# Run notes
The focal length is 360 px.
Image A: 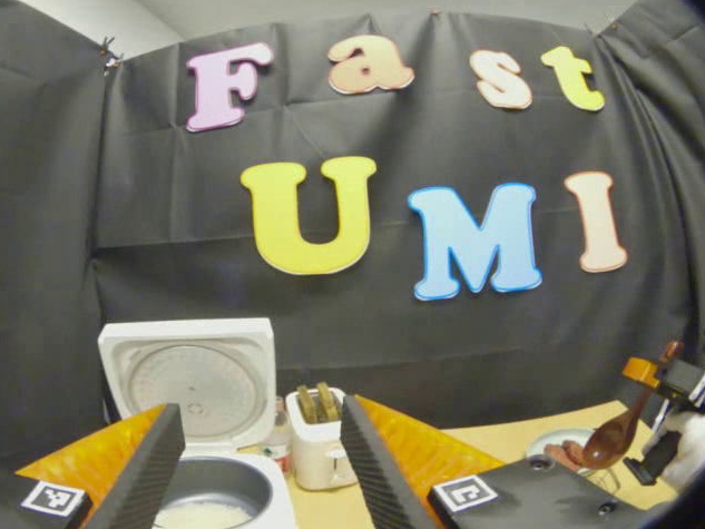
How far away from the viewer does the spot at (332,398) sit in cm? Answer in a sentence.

The spot at (332,398) sits 68.2 centimeters from the camera.

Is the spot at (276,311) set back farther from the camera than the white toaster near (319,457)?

yes

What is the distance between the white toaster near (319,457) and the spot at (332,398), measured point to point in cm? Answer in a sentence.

The estimated distance from the spot at (332,398) to the white toaster near (319,457) is 14.4 centimeters.

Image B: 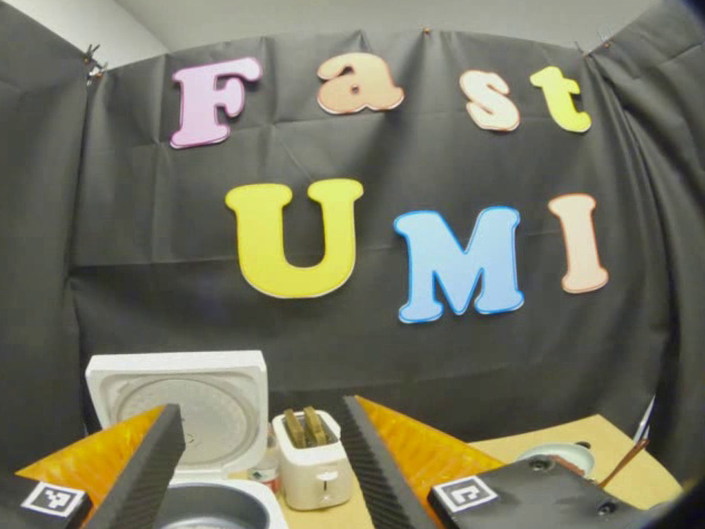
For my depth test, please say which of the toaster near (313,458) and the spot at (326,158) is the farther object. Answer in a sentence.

Seen from the camera, of the toaster near (313,458) and the spot at (326,158) the further one is the spot at (326,158).

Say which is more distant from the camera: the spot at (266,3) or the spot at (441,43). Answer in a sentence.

Of the spot at (266,3) and the spot at (441,43), the one sitting further away is the spot at (266,3).

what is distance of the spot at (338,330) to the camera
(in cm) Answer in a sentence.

The estimated depth of the spot at (338,330) from the camera is 93.8 centimeters.

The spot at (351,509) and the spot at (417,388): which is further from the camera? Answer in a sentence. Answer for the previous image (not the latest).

Depth comparison of the spot at (351,509) and the spot at (417,388): the farther is the spot at (417,388).

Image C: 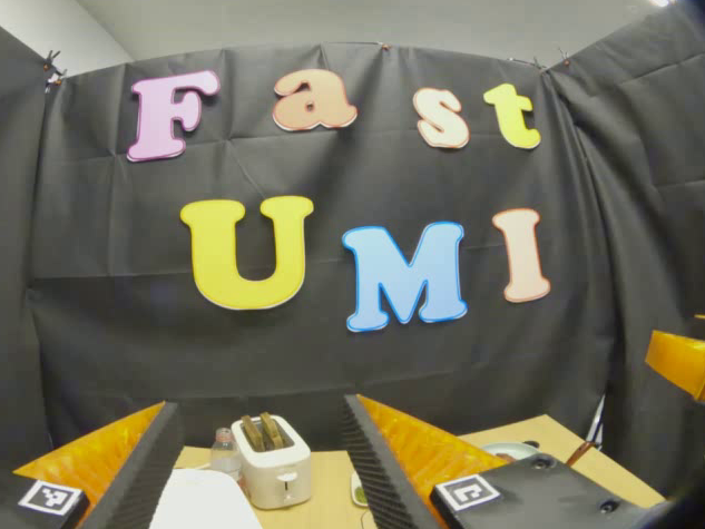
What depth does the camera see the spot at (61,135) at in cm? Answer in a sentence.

The depth of the spot at (61,135) is 84.6 centimeters.

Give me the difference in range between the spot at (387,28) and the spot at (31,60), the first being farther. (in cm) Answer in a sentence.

From the viewpoint, the spot at (387,28) is farther than the spot at (31,60) by approximately 146.1 centimeters.

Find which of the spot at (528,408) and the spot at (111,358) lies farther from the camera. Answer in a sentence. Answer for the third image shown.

Between the spot at (528,408) and the spot at (111,358), the more distant from the lens is the spot at (528,408).

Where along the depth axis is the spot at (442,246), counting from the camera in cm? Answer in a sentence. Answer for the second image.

In camera coordinates, the spot at (442,246) has a depth of 95.0 centimeters.

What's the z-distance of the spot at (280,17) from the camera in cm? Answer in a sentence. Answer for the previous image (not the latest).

Along the camera's viewing axis, the spot at (280,17) is 210.0 centimeters out.

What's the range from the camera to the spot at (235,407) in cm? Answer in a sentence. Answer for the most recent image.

The spot at (235,407) lies at roughly 91.4 centimeters from the camera.

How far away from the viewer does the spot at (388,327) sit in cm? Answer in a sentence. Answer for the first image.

The range from the camera to the spot at (388,327) is 95.0 centimeters.

